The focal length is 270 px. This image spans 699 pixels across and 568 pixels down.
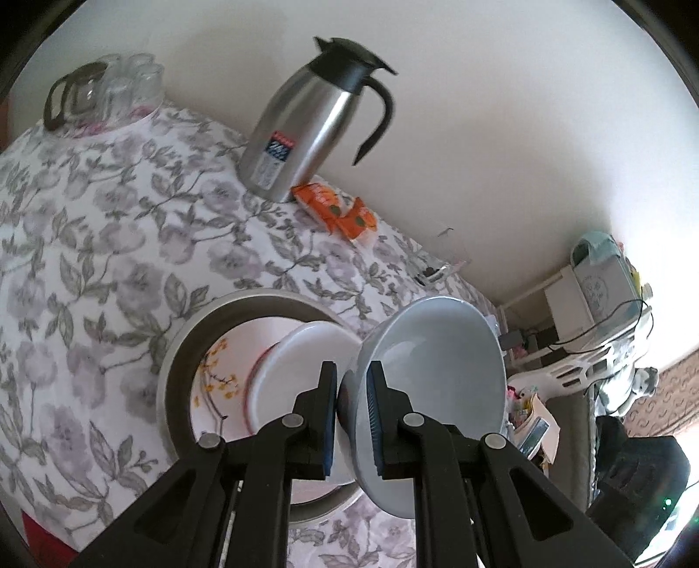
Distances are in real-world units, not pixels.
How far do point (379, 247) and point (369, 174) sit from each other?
6.40 inches

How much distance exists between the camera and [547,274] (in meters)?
0.674

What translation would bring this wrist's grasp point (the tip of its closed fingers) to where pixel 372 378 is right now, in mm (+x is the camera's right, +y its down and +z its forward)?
(10, -4, -26)

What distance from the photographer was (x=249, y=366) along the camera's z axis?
0.240 m

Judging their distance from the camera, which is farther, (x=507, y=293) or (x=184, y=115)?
(x=507, y=293)

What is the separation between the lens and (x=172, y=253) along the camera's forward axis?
0.891 feet

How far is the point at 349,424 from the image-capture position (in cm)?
9.5

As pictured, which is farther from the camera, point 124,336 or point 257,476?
point 124,336

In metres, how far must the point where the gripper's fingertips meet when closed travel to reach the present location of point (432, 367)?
0.060

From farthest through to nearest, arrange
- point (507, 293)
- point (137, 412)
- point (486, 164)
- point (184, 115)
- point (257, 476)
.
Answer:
point (507, 293), point (486, 164), point (184, 115), point (137, 412), point (257, 476)

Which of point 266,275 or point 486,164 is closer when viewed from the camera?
point 266,275

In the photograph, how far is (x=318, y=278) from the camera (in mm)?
391

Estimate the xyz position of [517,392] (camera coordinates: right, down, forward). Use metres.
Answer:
(0.482, 0.263, 0.625)

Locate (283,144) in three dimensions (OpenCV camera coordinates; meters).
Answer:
(-0.089, -0.214, 0.316)

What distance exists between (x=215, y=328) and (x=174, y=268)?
0.119 meters

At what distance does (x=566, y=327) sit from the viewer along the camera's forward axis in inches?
21.86

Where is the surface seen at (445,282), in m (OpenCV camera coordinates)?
(0.233, -0.043, 0.612)

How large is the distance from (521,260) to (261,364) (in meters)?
0.750

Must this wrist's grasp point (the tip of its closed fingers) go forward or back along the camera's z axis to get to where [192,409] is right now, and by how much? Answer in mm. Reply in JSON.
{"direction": "forward", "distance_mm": 44}

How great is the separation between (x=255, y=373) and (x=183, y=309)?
150 mm

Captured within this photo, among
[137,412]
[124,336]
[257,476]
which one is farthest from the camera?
[124,336]

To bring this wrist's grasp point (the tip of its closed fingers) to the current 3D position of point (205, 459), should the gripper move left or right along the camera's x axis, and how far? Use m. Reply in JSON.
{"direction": "left", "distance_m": 0.040}

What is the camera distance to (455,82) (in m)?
0.336

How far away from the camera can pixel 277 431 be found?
0.239 feet

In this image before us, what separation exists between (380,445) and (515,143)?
0.600 meters

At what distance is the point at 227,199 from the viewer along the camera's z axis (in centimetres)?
35.3

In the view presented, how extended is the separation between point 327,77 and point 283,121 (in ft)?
0.277
